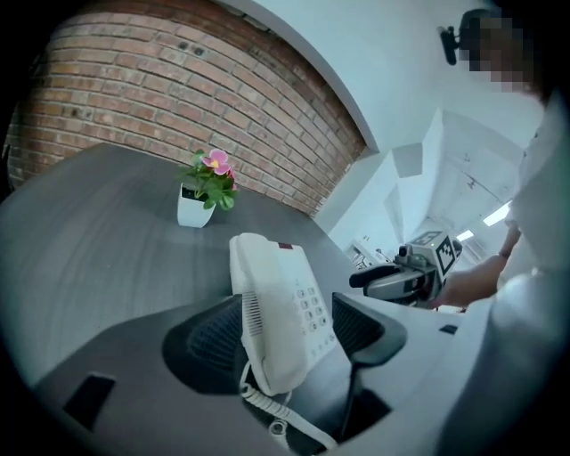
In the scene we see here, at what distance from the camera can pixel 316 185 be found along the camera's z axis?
0.854m

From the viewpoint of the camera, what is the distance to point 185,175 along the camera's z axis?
0.213 meters

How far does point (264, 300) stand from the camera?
143 millimetres

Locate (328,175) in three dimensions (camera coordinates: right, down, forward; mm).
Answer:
(288, -354, 838)

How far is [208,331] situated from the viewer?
0.051 meters

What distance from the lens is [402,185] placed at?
105.8 centimetres

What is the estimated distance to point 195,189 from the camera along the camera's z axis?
23.4cm

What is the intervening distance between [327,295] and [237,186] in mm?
565

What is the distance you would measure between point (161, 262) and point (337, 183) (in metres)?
1.030

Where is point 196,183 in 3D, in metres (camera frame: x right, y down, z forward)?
(-0.169, -0.086, 0.222)

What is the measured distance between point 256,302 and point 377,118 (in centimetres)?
98.8

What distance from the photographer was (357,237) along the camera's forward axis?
1.607 metres

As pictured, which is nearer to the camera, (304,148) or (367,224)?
(304,148)

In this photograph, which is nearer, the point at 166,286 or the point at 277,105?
the point at 166,286

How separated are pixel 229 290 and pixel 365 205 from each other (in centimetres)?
102.0

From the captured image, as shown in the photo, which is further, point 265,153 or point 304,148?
point 304,148

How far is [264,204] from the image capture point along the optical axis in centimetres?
61.2
